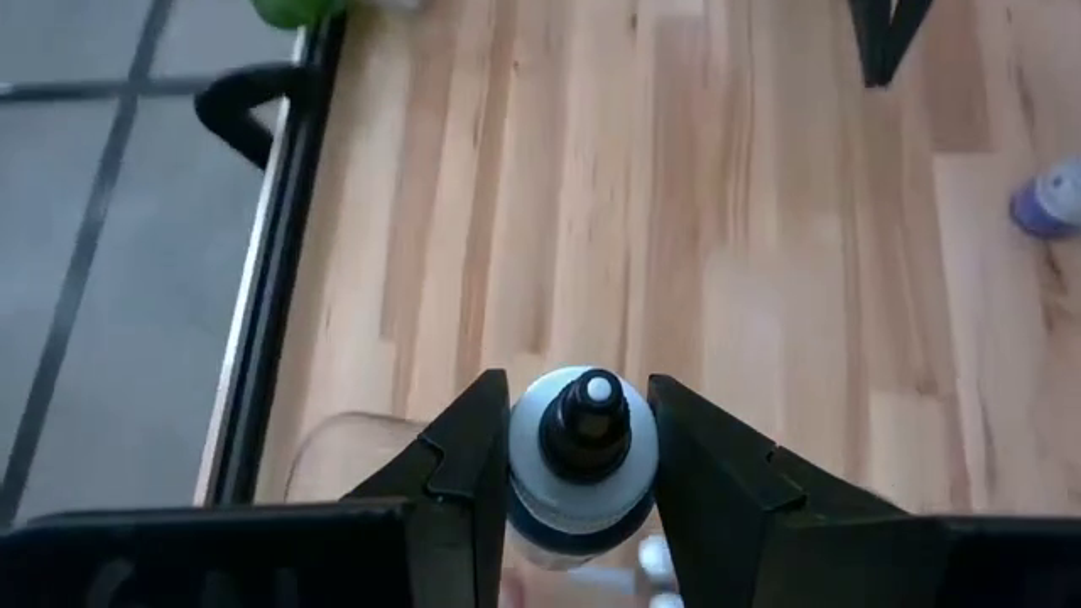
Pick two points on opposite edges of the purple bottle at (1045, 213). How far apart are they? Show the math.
True span: about 3.5 cm
Edge pixels: (1045, 174), (1045, 238)
Span in the image = 238 - 174 = 64 px
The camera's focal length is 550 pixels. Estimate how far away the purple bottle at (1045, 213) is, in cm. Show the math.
Distance = focal length * true span / span in the image = 550 * 3.5 / 64 = 30.1 cm
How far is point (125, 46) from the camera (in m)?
1.753
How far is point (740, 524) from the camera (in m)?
0.066
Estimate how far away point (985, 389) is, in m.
0.285
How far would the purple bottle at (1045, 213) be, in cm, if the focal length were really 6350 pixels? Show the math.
Distance = focal length * true span / span in the image = 6350 * 3.5 / 64 = 347.3 cm
